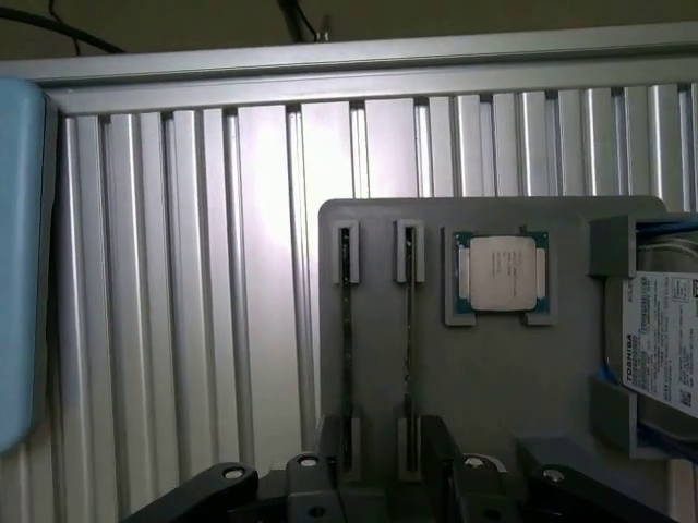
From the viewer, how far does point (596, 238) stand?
24.7cm

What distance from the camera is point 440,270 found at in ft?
0.837

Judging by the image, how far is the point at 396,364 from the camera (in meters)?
0.257

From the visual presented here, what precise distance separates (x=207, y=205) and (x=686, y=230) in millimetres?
255

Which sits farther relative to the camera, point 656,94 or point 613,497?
point 656,94

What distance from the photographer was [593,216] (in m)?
0.254

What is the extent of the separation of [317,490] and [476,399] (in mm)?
187

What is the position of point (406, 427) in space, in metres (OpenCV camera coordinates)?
(0.033, 0.091, 0.242)

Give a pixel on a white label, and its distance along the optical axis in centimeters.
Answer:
[659,349], 20.2 centimeters

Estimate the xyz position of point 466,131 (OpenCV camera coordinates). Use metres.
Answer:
(0.073, -0.084, 0.264)

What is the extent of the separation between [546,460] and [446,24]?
1210 millimetres

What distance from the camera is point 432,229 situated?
10.08 inches

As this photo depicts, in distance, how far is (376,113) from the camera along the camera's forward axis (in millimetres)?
265

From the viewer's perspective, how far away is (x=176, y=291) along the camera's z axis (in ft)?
0.885

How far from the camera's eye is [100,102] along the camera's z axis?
0.882 ft

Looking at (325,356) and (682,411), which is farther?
(325,356)

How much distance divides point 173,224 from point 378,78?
158 millimetres

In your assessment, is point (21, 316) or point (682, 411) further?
point (21, 316)
